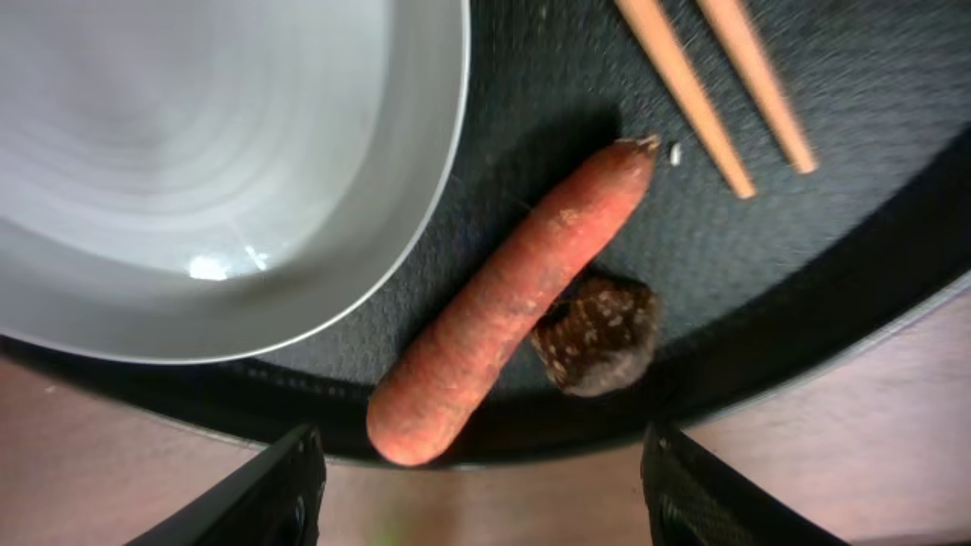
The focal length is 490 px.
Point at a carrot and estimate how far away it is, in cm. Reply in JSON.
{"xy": [427, 399], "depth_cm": 15.1}
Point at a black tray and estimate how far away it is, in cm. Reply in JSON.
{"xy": [783, 272], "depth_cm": 15.7}
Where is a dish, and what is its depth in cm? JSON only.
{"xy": [231, 129], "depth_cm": 13.3}
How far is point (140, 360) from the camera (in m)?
0.158
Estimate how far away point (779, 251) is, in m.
0.153
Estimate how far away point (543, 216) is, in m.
0.136
